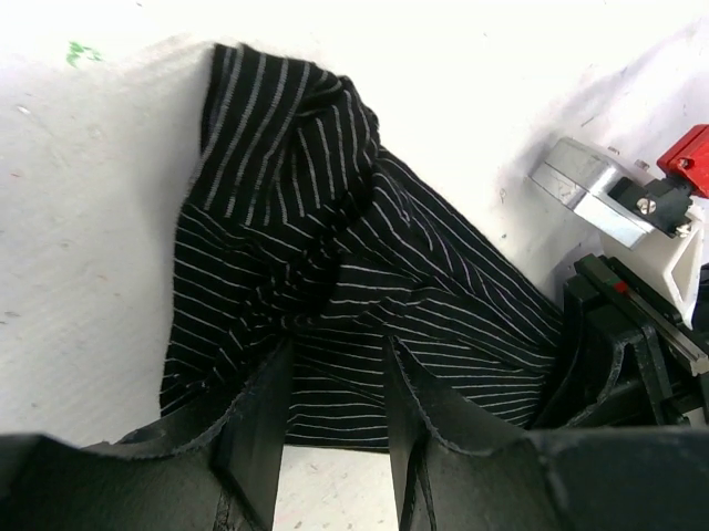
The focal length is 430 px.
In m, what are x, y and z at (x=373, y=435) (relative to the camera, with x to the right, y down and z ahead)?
(0.005, 0.072, 0.186)

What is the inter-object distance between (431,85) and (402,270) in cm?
6.7

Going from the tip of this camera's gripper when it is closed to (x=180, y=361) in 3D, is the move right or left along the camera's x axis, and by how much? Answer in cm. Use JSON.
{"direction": "left", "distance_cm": 4.8}

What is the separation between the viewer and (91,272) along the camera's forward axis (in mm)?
114

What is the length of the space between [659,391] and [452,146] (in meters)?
0.142

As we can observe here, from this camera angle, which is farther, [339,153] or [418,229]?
[418,229]

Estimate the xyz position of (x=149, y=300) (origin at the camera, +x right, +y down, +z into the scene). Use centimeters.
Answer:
(-6.2, 0.9, 12.5)

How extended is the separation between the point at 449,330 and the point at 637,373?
8.6 centimetres

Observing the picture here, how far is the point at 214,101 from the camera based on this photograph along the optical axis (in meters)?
0.112

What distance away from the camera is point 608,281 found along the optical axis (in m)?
0.192

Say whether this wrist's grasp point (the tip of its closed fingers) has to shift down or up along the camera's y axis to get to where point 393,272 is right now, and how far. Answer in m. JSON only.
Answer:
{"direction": "up", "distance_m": 0.023}

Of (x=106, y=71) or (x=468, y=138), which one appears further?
(x=468, y=138)

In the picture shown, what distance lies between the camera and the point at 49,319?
4.42 inches

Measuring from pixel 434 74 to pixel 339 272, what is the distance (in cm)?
7.9

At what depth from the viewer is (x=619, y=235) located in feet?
0.539

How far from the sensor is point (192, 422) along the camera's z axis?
7.9cm

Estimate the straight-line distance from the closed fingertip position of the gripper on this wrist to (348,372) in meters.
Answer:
0.025

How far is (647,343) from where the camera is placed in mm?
180

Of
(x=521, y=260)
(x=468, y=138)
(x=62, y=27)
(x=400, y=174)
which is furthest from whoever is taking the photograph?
(x=521, y=260)

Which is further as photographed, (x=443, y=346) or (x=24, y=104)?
(x=443, y=346)

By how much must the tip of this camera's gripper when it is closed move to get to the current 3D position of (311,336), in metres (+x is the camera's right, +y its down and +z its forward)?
(-0.010, 0.000, 0.005)

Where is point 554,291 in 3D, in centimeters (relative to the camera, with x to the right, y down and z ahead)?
(10.8, 1.3, 24.2)

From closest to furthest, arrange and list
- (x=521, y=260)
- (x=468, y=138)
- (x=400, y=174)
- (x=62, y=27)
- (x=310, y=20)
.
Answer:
(x=62, y=27) → (x=310, y=20) → (x=400, y=174) → (x=468, y=138) → (x=521, y=260)

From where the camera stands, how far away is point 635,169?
16.0 centimetres

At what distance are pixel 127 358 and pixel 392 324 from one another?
0.091 m

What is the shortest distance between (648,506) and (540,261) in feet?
0.687

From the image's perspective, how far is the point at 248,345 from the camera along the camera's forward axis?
141 mm
